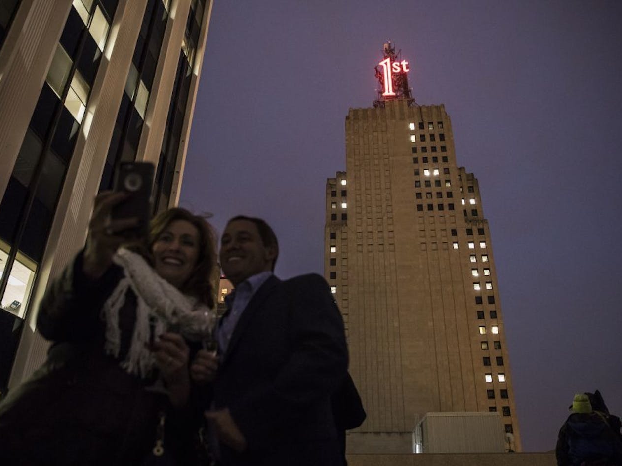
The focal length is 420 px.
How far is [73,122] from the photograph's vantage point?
14664 millimetres

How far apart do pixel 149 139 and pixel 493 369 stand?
50.3 m

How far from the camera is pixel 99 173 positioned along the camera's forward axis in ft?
50.0

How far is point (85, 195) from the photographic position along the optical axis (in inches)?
575

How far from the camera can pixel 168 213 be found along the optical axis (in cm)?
263

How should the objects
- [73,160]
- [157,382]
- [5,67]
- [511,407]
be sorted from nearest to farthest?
[157,382]
[5,67]
[73,160]
[511,407]

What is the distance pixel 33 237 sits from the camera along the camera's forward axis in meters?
12.7

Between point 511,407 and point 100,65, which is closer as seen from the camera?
point 100,65

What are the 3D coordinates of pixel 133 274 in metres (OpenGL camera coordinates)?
(-0.87, -0.20, -2.06)

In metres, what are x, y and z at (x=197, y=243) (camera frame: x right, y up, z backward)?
(-0.69, -0.06, -2.53)

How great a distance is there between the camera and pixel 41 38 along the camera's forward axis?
40.6 feet

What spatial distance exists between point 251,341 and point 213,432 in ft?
1.56

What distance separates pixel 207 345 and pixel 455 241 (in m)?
62.7

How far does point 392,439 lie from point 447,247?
2716cm

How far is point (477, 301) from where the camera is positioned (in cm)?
5704

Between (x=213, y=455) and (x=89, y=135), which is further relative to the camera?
(x=89, y=135)

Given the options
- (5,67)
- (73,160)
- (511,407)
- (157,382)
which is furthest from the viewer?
(511,407)

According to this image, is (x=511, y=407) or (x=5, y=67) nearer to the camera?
(x=5, y=67)

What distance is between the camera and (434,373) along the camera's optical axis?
5169 cm

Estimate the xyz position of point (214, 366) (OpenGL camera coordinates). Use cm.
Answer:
(-49, -68, -213)

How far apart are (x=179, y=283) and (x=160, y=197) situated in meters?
19.5

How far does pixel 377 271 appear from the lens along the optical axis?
59628 mm

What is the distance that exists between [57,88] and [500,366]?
182ft
